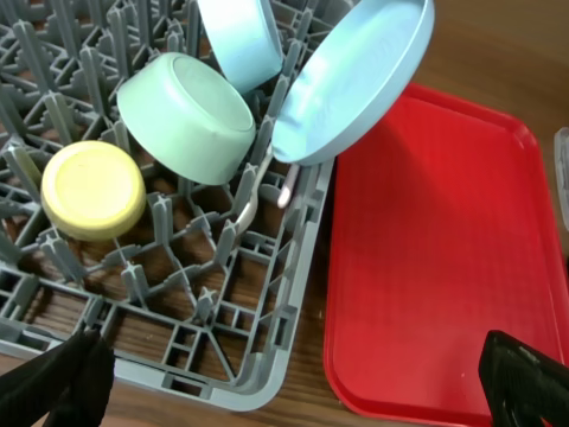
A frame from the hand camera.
Can you tell me which is farther away, the surface at x=520, y=87 or the surface at x=26, y=390?
the surface at x=520, y=87
At what distance from the camera does the white utensil near x=247, y=203 appear?
~34.2 cm
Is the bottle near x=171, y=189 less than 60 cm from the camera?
I can't answer that: there isn't a bottle in the photo.
